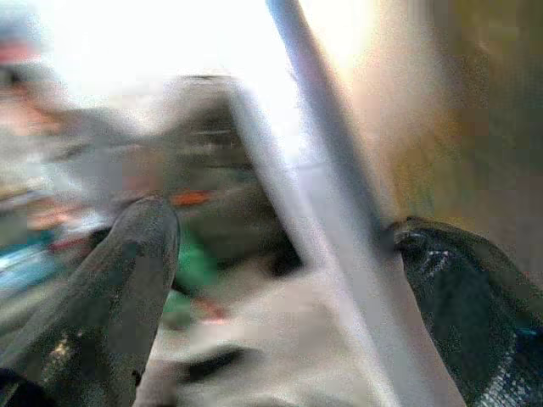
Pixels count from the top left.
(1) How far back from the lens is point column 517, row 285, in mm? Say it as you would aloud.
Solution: sixty-five millimetres
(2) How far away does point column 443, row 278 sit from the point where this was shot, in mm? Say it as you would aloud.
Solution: eighty-two millimetres
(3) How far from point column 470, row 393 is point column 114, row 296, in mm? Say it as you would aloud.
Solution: eighty-one millimetres
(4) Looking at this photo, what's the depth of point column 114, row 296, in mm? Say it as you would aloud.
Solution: seventy-five millimetres
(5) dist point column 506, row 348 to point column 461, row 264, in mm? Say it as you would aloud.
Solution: eighteen millimetres
